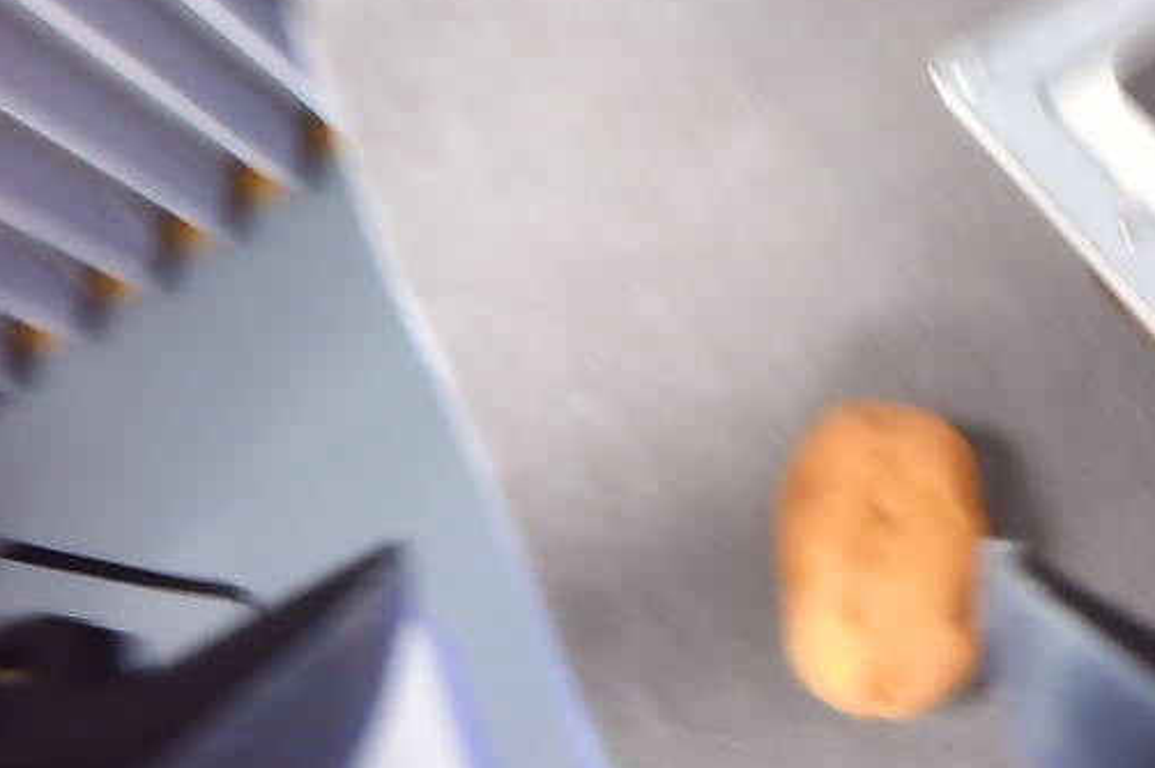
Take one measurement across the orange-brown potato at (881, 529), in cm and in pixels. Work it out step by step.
Real span: about 9.0 cm
Edges: (881, 401), (881, 718)
Apparent span = 718 - 401 = 317 px
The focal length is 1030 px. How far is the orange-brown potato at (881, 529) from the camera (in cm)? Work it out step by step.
Depth = focal length * real span / apparent span = 1030 * 9.0 / 317 = 29.2 cm
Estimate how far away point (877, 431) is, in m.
0.303
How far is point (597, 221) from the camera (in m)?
0.422
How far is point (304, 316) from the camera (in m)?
1.626
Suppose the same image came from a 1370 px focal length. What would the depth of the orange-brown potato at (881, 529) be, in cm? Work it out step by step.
Depth = focal length * real span / apparent span = 1370 * 9.0 / 317 = 38.9 cm
